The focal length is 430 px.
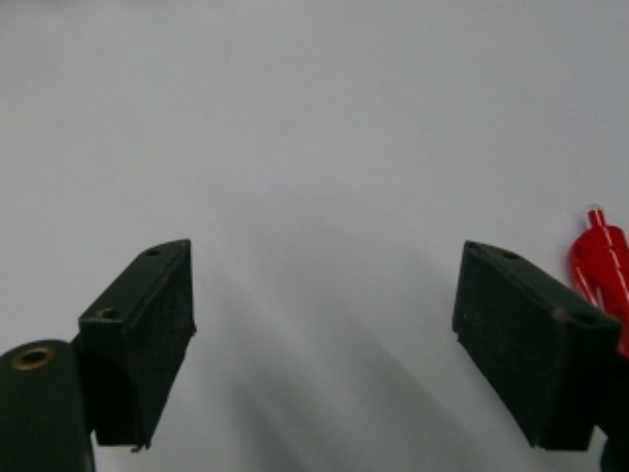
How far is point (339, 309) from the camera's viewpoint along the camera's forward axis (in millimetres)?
132

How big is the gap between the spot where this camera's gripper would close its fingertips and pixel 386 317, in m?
0.033

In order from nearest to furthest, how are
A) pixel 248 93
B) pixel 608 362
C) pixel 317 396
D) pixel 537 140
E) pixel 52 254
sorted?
pixel 608 362, pixel 317 396, pixel 52 254, pixel 537 140, pixel 248 93

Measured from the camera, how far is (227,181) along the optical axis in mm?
163

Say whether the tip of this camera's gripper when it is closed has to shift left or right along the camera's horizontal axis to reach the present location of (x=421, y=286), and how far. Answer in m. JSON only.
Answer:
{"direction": "right", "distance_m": 0.033}

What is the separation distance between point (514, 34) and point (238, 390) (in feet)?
0.680

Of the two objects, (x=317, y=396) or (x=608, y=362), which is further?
(x=317, y=396)

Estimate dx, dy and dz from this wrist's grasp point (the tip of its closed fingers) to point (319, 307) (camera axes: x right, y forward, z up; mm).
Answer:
(1, 19, -16)

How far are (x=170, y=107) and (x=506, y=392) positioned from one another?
173mm

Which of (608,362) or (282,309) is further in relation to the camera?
(282,309)

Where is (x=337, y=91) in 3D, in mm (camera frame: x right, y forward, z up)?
(10, 193, 65)

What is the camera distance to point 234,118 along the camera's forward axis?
184 millimetres

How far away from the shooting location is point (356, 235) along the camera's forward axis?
0.484 feet

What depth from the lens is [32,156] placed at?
0.175 metres

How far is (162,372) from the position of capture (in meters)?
0.075

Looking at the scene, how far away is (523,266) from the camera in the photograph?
0.085 meters

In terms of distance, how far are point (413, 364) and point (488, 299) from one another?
43 millimetres

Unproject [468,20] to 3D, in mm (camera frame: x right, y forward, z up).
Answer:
(78, 222, 109)

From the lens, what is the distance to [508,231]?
0.484ft

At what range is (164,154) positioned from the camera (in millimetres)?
173

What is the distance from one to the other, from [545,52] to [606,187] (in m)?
0.083

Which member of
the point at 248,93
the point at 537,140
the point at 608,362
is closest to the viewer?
the point at 608,362

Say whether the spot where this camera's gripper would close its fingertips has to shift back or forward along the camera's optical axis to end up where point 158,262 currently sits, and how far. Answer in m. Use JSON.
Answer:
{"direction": "back", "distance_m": 0.031}

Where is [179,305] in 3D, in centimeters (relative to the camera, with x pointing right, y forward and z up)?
(-2.7, 8.4, -1.4)

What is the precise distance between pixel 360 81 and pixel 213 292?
12.0 cm

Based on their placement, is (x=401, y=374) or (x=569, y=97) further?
(x=569, y=97)

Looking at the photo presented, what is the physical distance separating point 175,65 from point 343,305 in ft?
0.503
